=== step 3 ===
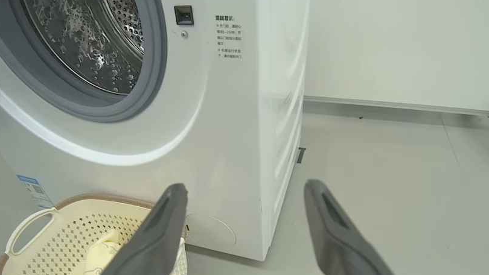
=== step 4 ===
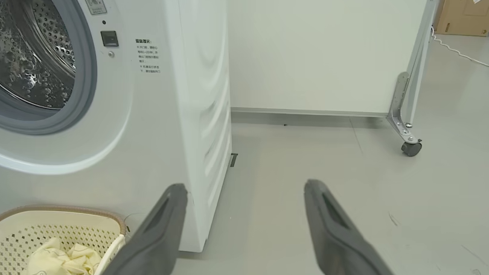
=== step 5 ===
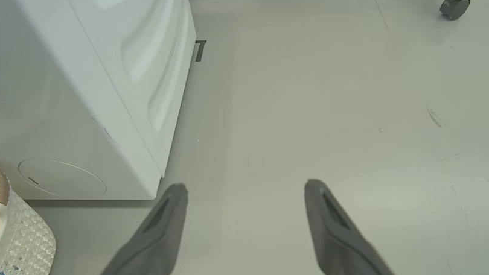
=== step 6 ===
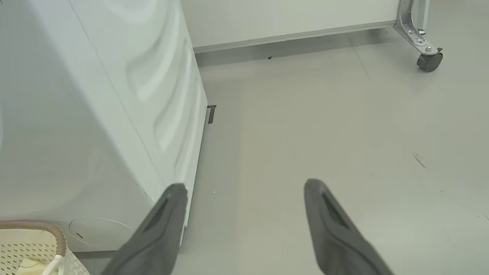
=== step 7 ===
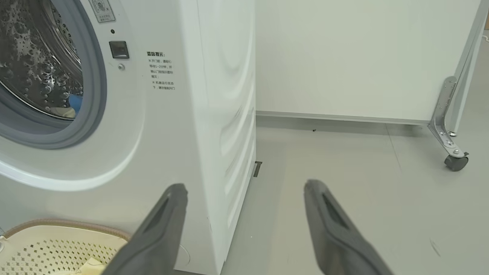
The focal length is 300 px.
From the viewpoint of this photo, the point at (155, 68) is 36.1 cm away.
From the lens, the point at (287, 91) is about 102.9 cm away.
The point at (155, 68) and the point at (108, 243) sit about 38.7 cm from each other.
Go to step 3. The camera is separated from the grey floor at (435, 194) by 73.4 cm.
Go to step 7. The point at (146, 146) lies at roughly 43.2 cm from the camera.
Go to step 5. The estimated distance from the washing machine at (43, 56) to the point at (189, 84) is 40.1 cm.
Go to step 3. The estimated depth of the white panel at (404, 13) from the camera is 83.7 cm.
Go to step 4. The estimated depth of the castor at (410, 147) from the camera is 98.7 cm.
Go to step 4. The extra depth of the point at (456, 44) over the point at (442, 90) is 78.4 cm.
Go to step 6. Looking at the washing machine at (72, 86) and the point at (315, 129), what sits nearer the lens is the washing machine at (72, 86).
